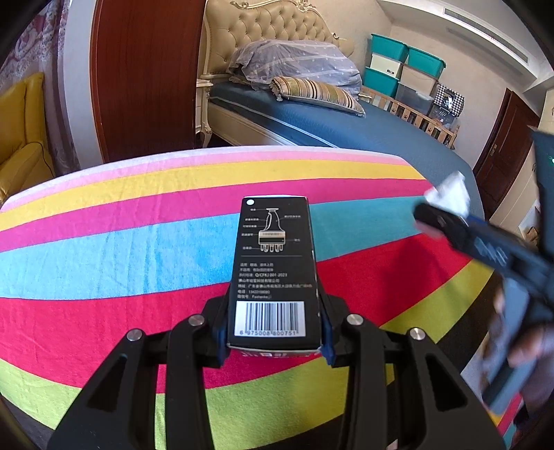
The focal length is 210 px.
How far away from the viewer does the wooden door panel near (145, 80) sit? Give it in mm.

~338 millimeters

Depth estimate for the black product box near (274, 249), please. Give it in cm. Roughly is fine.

~10 centimeters

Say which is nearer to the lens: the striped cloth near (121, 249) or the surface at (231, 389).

the surface at (231, 389)

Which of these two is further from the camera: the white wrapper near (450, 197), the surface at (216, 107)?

the surface at (216, 107)

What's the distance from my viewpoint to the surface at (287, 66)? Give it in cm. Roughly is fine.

~120 centimeters

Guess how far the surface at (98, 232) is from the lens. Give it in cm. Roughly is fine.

~15 centimeters

